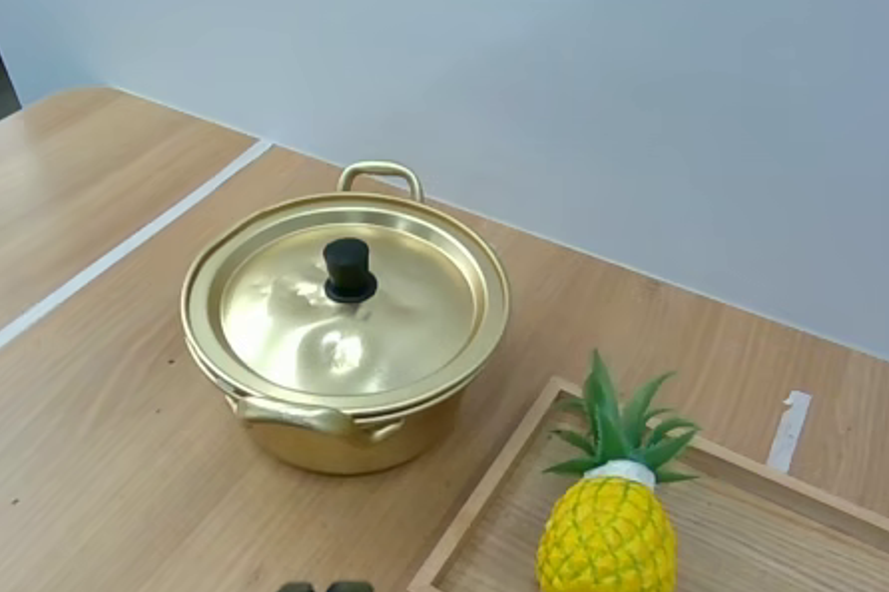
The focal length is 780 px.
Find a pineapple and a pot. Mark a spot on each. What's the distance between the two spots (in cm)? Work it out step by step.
Pineapple: pixel (608, 547), depth ≈ 31.5 cm
Pot: pixel (341, 317), depth ≈ 38.6 cm
Gap across the image ≈ 15.4 cm
Depth gap = 38.6 - 31.5 = 7.1 cm
Straight-line distance = √(gap across the image² + depth gap²) = √(15.4² + 7.1²) = 17.0 cm
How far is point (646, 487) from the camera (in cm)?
35.0
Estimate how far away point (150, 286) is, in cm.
51.9
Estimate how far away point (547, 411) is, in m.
0.42
